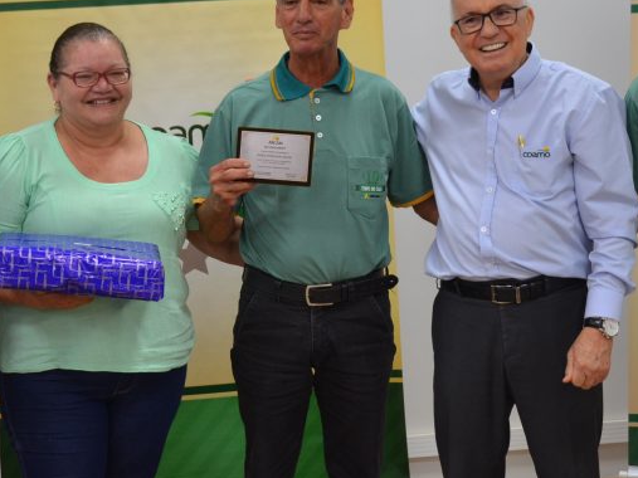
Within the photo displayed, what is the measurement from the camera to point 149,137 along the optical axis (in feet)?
10.1

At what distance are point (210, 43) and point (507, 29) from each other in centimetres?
145

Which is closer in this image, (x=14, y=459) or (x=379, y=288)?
(x=379, y=288)

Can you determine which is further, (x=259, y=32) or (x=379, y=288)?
(x=259, y=32)

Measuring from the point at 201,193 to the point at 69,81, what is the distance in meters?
0.45

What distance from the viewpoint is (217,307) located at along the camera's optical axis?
419 centimetres

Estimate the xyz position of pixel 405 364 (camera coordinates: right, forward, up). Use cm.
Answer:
(35, 487, -50)

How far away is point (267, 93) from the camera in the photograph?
313cm

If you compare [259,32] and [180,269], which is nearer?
[180,269]

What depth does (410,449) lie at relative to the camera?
4.87 m

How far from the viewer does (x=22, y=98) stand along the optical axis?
13.0ft

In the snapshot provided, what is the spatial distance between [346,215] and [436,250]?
0.79ft

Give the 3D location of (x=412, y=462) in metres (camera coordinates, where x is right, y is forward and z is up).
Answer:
(0.38, 4.89, -0.90)

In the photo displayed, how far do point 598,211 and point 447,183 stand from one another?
374 mm

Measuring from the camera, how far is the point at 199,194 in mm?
3099

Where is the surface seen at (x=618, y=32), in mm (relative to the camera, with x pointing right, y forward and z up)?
(1199, 4940, 829)

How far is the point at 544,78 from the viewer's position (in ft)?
9.68

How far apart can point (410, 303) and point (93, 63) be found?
7.66 ft

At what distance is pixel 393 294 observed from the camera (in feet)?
13.9

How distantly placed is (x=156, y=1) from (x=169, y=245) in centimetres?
134

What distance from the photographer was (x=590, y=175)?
9.56 ft
